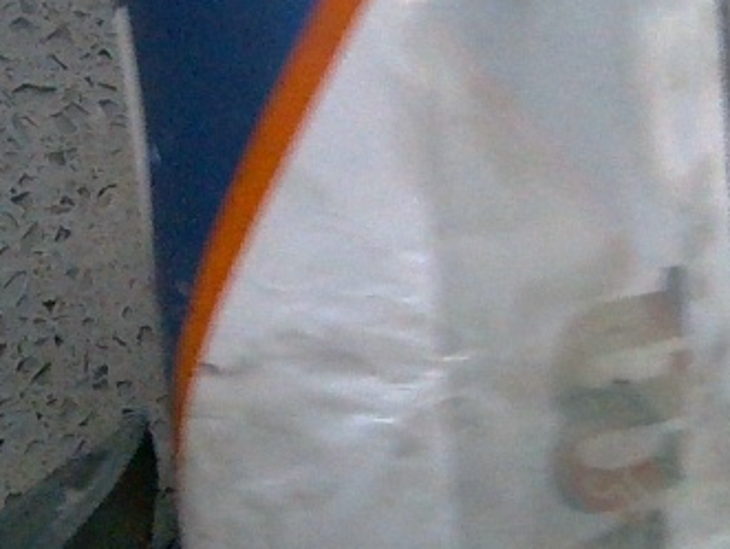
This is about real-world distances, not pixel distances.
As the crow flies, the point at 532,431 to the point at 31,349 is 7.0cm.
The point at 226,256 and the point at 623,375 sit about 3.7cm from each other.
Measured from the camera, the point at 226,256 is 7.6cm away.
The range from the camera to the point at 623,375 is 7.8cm.
